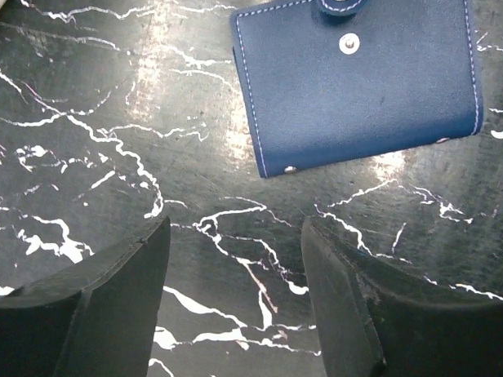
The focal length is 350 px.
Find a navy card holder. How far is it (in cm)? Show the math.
Pixel: (354, 54)
Edge pixels: (241, 91), (474, 43)
Span in the image = sqrt((474 - 241)^2 + (91 - 43)^2) = 238 px
True span: about 10.4 cm
Distance from the camera = focal length * true span / span in the image = 350 * 10.4 / 238 = 15.3 cm
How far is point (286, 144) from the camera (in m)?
0.170
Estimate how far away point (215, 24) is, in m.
0.189
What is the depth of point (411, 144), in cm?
16.6
